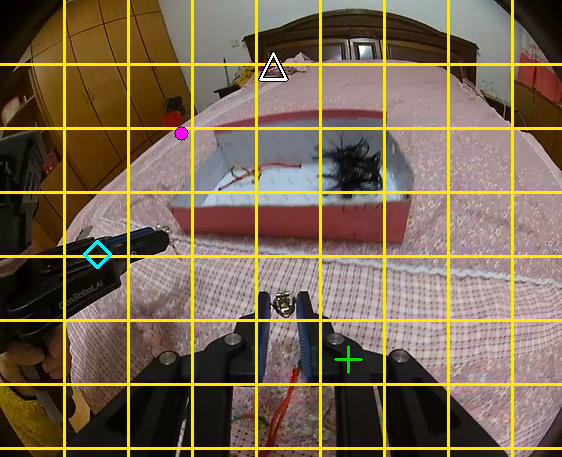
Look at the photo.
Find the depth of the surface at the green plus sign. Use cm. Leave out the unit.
6.3
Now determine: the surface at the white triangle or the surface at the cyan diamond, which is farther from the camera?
surface at the white triangle
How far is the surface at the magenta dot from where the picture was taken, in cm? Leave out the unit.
68.0
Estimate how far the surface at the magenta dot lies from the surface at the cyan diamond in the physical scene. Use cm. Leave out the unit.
76.7
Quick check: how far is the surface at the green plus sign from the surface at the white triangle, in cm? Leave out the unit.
175.9
